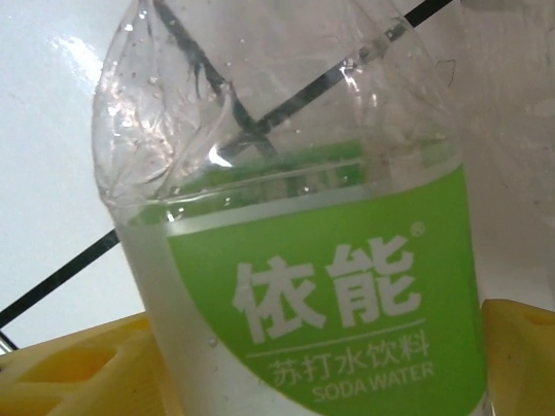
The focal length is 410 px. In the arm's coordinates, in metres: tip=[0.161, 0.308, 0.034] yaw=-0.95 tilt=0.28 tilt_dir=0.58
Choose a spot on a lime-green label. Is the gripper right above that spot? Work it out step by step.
Lime-green label: pixel (346, 303)
Where the gripper would land: (336, 276)
Gap right in the picture ≈ 0.001 m
Gap up in the picture ≈ 0.022 m (as if seen from straight overhead; perspective puts the point's pixel below the landing spot)
Picture right, in the arm's axes = (cos(yaw), sin(yaw)) = (cos(-0.95), sin(-0.95)) = (0.582, -0.813)
Picture up, in the arm's axes = (-sin(yaw), cos(yaw)) = (0.813, 0.582)
Move = gap right · picture right + gap up · picture up = 0.001 · (0.582, -0.813) + 0.022 · (0.813, 0.582) = (0.018, 0.012) m
Goal = tip + move = (0.161, 0.308) + (0.018, 0.012) = (0.179, 0.320) m
Length of the move = √(0.018² + 0.012²) = 0.022 m
Lined up (within 0.02 m)? 0.022 ≥ 0.02, so no
